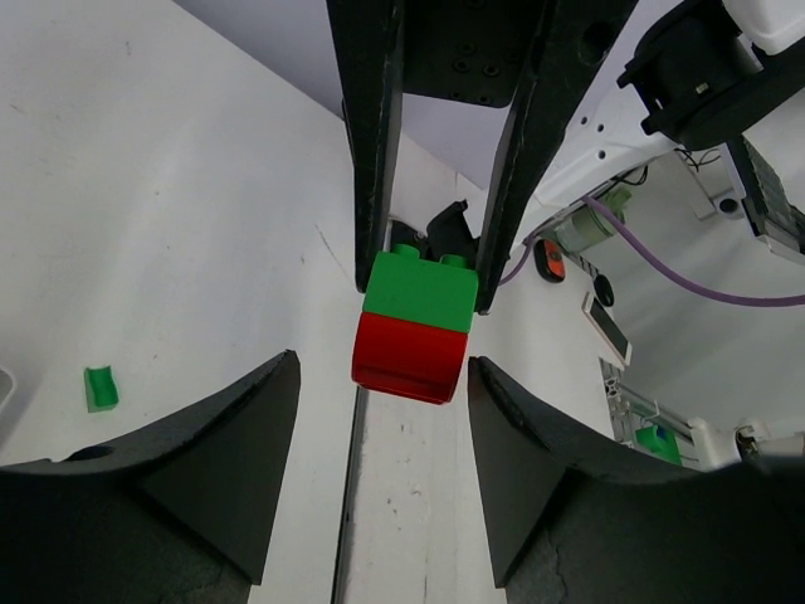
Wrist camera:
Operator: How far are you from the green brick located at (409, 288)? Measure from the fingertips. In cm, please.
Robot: 2.5
